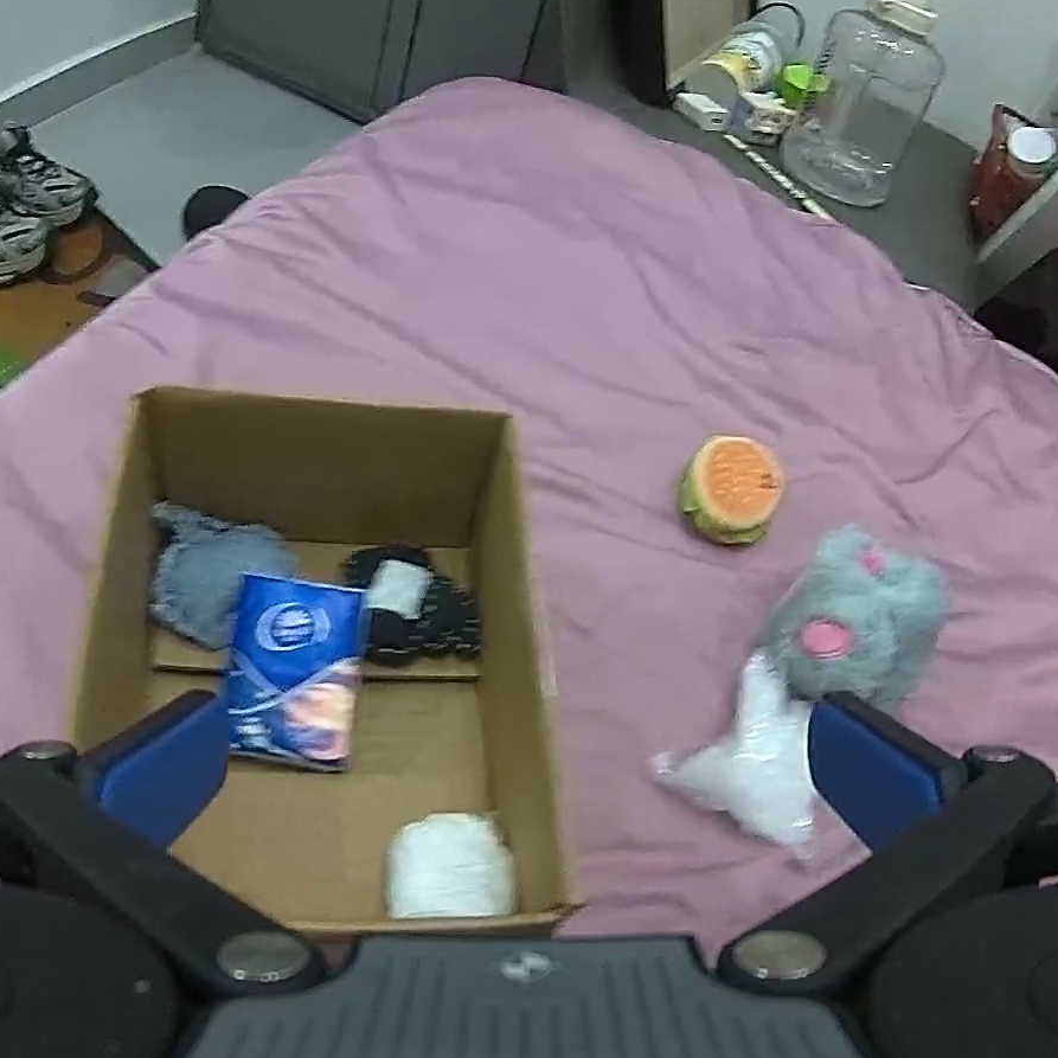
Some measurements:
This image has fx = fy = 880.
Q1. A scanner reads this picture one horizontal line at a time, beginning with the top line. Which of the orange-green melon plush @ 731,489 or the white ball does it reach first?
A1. the orange-green melon plush

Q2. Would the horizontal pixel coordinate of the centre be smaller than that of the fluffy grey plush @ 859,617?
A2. yes

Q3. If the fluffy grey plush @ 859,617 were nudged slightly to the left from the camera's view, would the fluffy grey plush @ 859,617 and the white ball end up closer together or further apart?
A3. closer together

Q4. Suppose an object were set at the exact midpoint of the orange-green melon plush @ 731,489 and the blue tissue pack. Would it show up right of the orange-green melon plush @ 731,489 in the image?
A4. no

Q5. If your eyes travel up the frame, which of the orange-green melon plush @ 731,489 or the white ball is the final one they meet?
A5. the orange-green melon plush

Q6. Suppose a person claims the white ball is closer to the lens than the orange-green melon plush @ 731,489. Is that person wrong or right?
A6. right

